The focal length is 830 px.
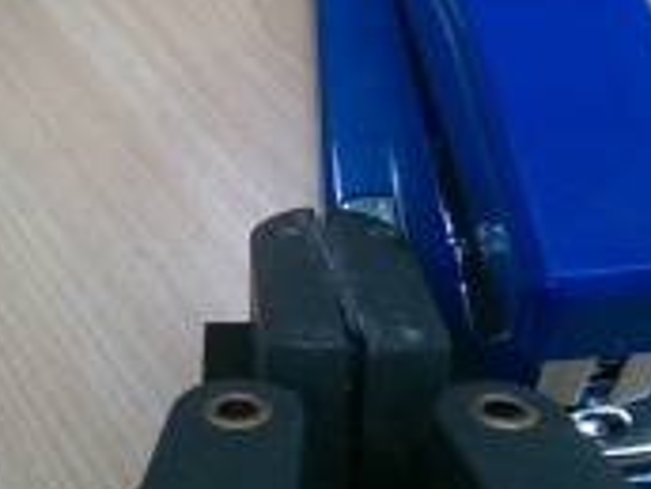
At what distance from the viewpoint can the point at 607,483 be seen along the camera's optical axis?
2.57 inches

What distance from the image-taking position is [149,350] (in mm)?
138

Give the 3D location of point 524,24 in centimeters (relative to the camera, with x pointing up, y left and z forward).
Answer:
(2.4, -2.1, 9.1)

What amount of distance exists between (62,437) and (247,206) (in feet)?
0.17

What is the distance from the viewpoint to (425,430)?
0.248 feet

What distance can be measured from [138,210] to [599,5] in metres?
0.09

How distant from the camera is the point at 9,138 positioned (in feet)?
0.54

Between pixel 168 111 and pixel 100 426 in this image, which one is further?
pixel 168 111

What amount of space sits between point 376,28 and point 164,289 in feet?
0.21

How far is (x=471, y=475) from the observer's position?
0.218 ft

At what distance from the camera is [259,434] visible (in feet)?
0.23

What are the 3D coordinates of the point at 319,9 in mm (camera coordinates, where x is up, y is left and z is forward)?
(47, 1, 164)

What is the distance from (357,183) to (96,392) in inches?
2.20

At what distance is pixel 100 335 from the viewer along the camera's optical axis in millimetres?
140

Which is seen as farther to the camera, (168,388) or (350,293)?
(168,388)

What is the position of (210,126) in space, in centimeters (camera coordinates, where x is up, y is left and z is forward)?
(2.4, 2.3, 16.5)

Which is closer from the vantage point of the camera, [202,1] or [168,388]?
[168,388]

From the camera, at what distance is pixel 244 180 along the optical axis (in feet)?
0.51

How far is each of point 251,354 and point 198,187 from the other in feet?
0.25

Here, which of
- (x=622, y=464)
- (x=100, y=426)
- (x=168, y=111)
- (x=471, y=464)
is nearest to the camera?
(x=471, y=464)

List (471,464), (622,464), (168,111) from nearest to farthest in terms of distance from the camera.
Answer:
(471,464) → (622,464) → (168,111)

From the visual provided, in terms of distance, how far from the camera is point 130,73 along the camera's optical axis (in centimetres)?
17.4
